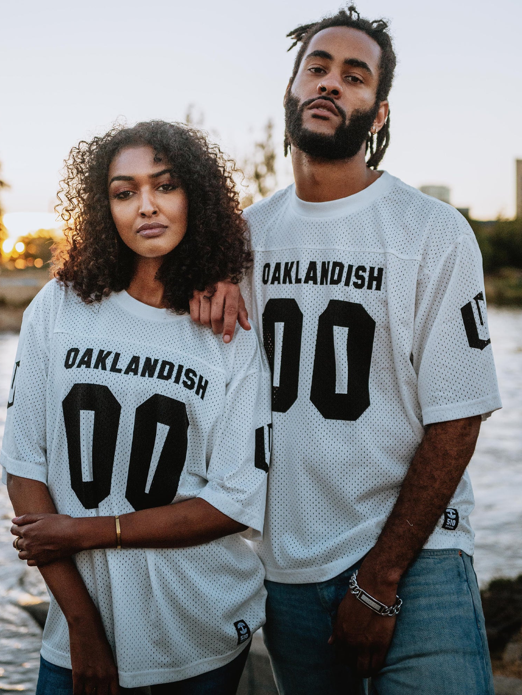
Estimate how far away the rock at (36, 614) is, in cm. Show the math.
Edge pixels: (20, 606), (49, 606)
True size ~ 19.4 cm
Apparent size = 49 - 20 = 29 px
Focal length ~ 730 px
Distance from the camera = focal length * true size / apparent size = 730 * 19.4 / 29 = 488.3 cm
